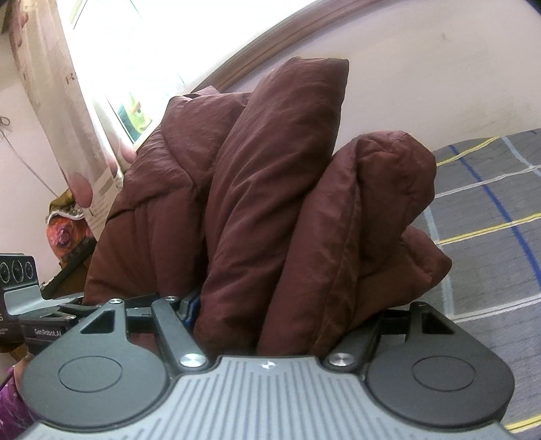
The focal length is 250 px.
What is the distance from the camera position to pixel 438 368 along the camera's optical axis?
0.149 ft

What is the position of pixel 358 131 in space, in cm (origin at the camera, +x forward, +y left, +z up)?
(52.6, -19.8, 22.5)

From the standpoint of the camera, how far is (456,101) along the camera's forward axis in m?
0.381

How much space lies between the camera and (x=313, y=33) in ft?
1.432

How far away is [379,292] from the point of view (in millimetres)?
79

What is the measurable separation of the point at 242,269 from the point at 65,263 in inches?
48.80

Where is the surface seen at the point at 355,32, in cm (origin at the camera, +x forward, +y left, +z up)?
(40.0, -17.8, 42.3)

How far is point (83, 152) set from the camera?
0.695m

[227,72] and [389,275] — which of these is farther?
[227,72]

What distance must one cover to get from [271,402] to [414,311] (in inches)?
2.38

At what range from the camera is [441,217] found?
23.6 centimetres

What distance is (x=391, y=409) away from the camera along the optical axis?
0.037 metres

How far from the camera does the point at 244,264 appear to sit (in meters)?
0.083

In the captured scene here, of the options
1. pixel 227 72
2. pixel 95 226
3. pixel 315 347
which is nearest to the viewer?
pixel 315 347

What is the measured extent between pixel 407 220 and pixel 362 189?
0.74 inches

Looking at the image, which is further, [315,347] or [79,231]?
[79,231]

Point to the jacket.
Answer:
(271, 210)

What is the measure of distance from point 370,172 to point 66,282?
128.3 centimetres

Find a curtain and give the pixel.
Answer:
(68, 118)
